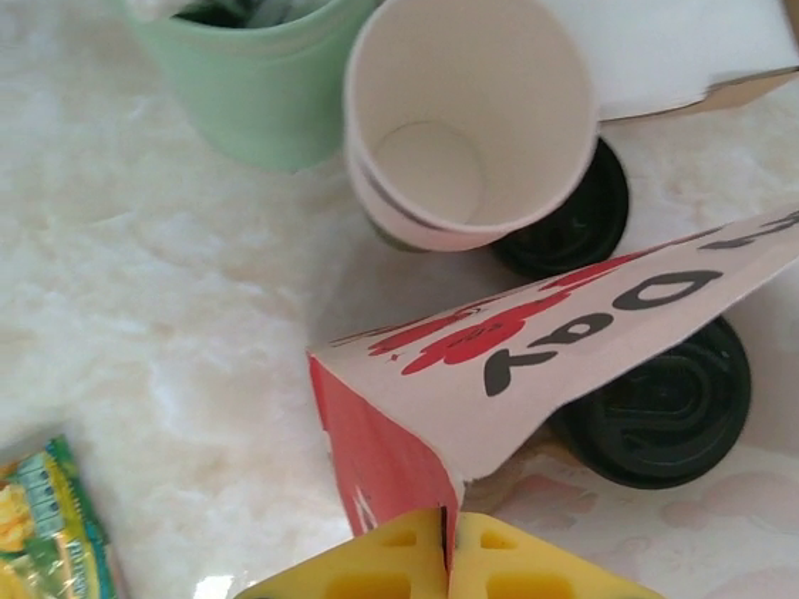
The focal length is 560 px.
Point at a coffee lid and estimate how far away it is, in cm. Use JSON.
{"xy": [579, 235], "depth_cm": 33.9}
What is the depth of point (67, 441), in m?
0.306
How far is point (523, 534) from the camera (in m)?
0.082
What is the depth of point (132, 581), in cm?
31.4
